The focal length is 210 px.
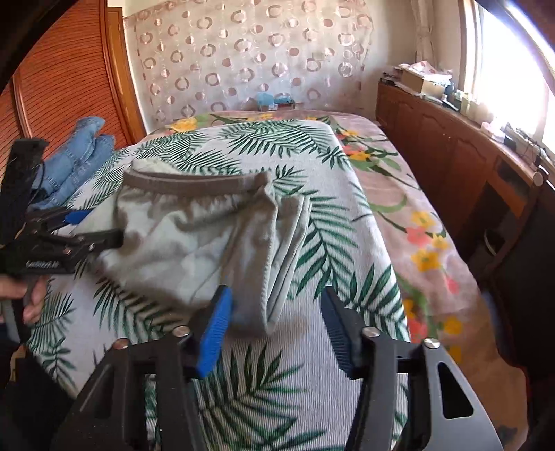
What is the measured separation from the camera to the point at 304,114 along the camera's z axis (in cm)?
119.5

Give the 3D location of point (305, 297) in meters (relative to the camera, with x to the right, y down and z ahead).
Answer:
(0.019, 0.039, 0.137)

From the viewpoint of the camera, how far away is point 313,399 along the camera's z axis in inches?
3.65

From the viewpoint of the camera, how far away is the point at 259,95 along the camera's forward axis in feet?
5.439

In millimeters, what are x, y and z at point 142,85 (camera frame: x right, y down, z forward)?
(-1354, -1550, 1456)

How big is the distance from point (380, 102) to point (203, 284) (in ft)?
7.014

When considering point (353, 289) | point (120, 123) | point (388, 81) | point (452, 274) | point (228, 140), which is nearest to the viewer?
point (353, 289)

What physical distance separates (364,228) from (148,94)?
243.1 centimetres

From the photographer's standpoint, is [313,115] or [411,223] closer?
[411,223]

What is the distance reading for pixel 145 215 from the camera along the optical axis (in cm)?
17.0

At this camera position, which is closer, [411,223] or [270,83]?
[411,223]

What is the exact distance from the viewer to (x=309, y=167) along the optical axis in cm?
25.0

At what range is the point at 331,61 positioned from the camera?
1.357 metres

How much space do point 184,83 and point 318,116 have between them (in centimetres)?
138.6

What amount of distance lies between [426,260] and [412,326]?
18.5 cm

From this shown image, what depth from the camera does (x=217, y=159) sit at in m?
0.279

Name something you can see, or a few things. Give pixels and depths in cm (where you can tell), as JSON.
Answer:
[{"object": "wooden cabinet", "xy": [451, 146]}, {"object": "wooden wardrobe", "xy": [63, 76]}, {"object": "floral blanket", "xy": [417, 225], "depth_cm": 51.8}, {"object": "pants", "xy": [194, 243], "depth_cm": 16.1}]

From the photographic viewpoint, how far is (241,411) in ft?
0.293
